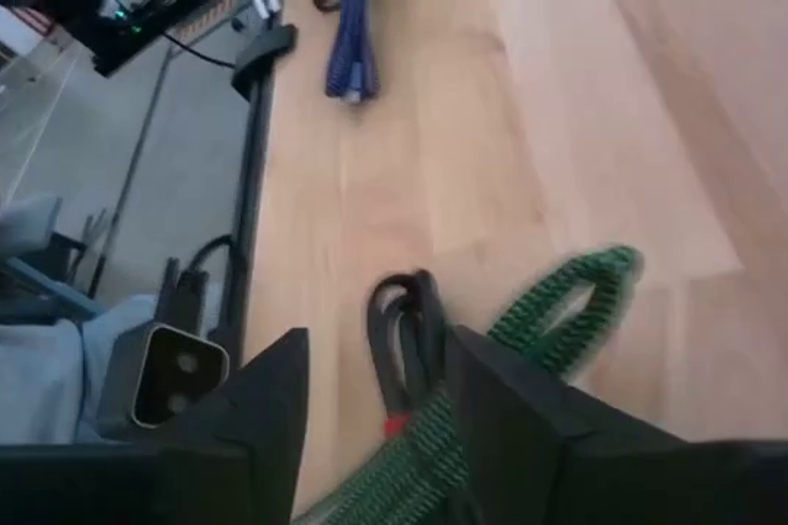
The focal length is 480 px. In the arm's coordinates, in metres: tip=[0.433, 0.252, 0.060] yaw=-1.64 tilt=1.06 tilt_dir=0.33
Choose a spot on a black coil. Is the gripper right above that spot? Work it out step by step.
Black coil: at (406, 328)
Spot straight below the gripper: (486, 414)
Gap right in the image ≈ -0.016 m
Gap up in the image ≈ 0.028 m
Image right, in the arm's axes = (cos(yaw), sin(yaw)) = (cos(-1.64), sin(-1.64)) = (-0.069, -0.998)
Image up, in the arm's axes = (-sin(yaw), cos(yaw)) = (0.998, -0.069)
Move = gap right × image right + gap up × image up = -0.016 × (-0.069, -0.998) + 0.028 × (0.998, -0.069) = (0.029, 0.014) m
Goal = tip + move = (0.433, 0.252) + (0.029, 0.014) = (0.462, 0.266) m
Length of the move = √(0.029² + 0.014²) = 0.032 m
Lined up (within 0.02 m)? 0.032 ≥ 0.02, so no
